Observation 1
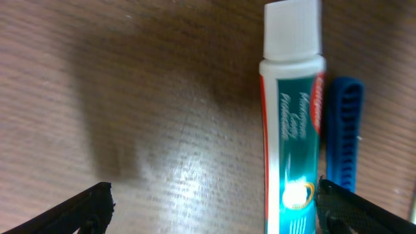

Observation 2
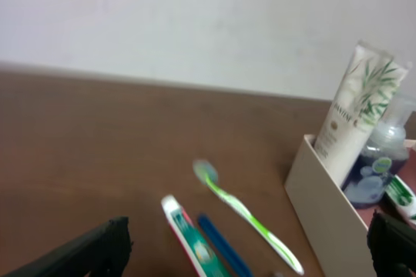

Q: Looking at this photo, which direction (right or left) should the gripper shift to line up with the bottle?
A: Right
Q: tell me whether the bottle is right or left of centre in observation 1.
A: Right
